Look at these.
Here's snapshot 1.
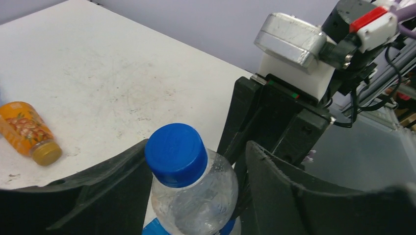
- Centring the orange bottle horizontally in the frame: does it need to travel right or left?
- right
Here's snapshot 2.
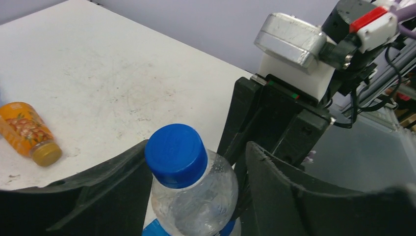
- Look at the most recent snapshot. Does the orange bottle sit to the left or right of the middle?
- left
